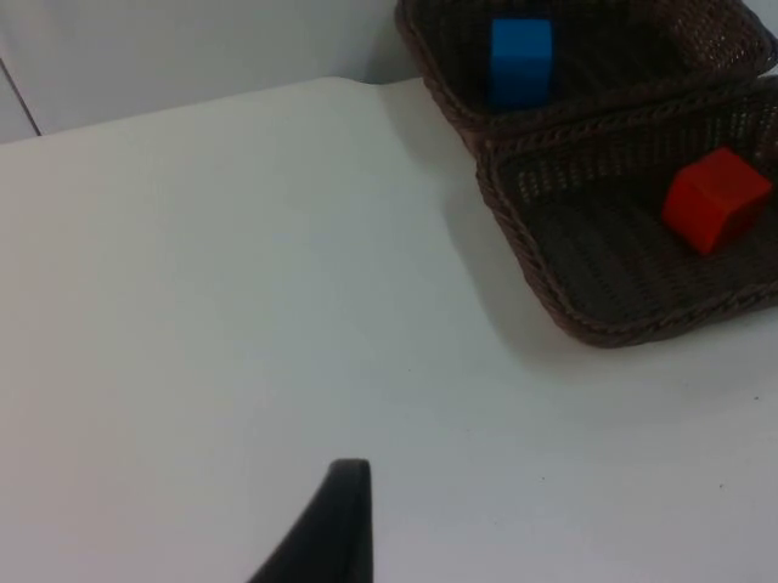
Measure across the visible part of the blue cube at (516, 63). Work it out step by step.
Real size ≈ 5.1 cm
Endpoints: (491, 63), (553, 65)
Size in pixels = √((553 − 491)² + (65 − 63)²) = 62 px
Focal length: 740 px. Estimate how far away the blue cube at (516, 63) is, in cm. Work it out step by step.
Depth = focal length × real size / size in pixels = 740 × 5.1 / 62 = 60.9 cm
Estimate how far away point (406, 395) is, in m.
0.51
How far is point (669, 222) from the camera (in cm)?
57.3
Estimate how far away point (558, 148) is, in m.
0.57
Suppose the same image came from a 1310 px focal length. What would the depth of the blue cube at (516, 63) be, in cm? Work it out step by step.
Depth = focal length × real size / size in pixels = 1310 × 5.1 / 62 = 107.8 cm
